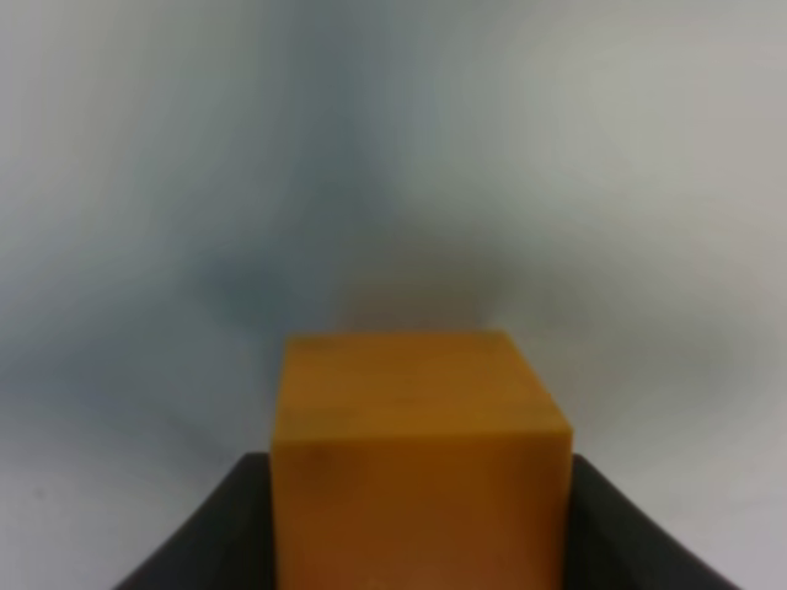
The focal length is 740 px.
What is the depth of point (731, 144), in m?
0.138
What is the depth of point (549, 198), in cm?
13.9
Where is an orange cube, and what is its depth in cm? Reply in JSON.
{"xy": [422, 448], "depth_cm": 9.7}
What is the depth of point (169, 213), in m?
0.135
